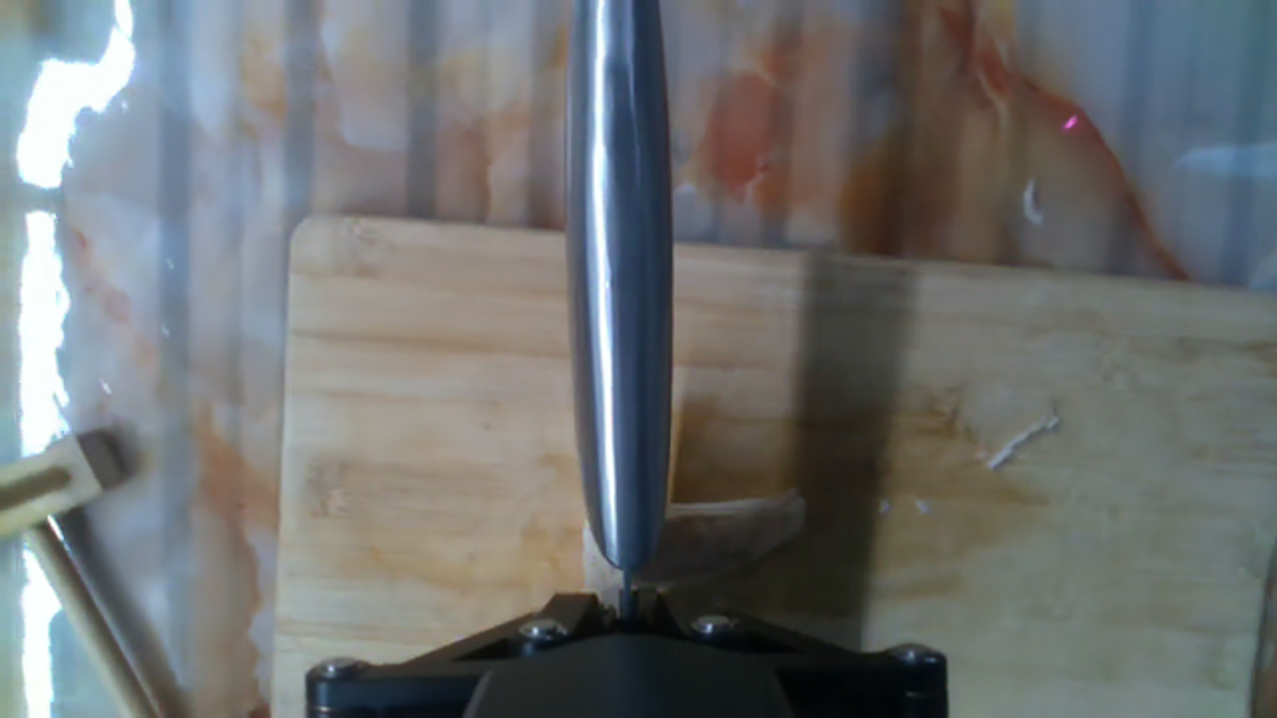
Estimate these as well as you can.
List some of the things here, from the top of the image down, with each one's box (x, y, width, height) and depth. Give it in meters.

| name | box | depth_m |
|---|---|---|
| wooden cutting board | [273, 217, 1004, 501] | 0.302 |
| white food scrap | [958, 383, 104, 86] | 0.299 |
| wooden utensil | [0, 433, 156, 285] | 0.291 |
| pale food piece | [583, 489, 223, 111] | 0.281 |

